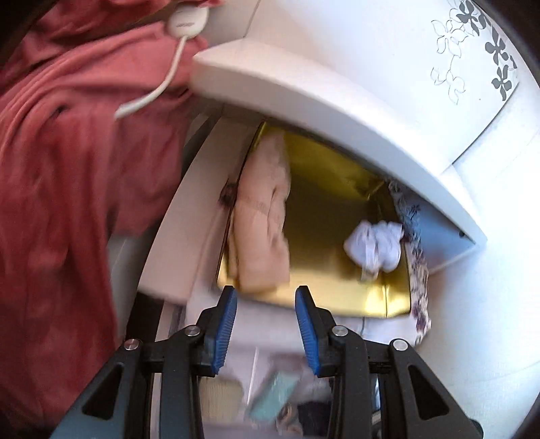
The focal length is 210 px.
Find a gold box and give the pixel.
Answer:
(324, 209)

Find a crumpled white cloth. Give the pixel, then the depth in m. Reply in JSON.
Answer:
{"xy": [374, 247], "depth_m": 0.271}

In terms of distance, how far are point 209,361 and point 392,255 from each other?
28.7 cm

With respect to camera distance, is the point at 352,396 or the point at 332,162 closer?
the point at 352,396

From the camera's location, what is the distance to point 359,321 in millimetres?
284

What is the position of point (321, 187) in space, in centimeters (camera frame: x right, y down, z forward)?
(10.5, -8.3, 38.0)

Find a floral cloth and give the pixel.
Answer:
[418, 270]

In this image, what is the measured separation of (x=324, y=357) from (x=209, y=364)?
4.6 cm

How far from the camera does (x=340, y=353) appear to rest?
0.07 meters

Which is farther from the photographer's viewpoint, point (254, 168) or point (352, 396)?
point (254, 168)

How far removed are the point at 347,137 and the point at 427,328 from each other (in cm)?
39.8

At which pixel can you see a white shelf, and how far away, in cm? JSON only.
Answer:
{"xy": [304, 91], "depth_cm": 15.7}

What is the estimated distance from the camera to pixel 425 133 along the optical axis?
30.3 centimetres

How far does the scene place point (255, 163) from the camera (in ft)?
0.87

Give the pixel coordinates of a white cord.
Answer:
(158, 87)

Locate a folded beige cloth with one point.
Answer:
(263, 219)

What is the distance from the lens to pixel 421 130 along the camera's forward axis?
30.1 cm

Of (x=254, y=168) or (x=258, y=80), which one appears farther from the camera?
(x=254, y=168)

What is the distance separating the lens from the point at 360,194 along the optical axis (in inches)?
16.24

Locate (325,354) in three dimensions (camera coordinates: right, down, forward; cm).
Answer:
(2.4, 5.0, 7.2)

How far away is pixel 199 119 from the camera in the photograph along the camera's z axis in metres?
0.39

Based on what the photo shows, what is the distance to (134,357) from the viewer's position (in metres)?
0.06

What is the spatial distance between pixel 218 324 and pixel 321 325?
49mm
